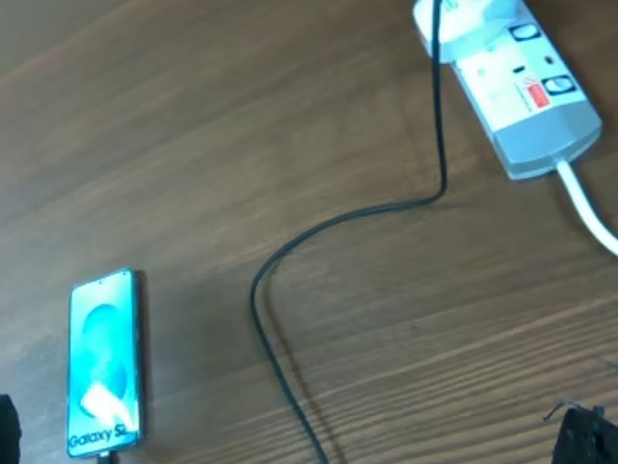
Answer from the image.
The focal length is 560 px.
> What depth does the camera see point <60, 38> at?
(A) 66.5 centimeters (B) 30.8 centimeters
A
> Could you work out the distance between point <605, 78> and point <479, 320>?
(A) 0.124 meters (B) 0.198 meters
B
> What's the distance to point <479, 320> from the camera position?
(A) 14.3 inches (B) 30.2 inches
A
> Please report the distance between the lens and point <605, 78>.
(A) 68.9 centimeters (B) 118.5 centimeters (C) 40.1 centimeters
C
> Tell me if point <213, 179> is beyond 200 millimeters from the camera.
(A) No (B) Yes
B
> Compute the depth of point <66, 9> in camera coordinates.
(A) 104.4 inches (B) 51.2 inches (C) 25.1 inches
C
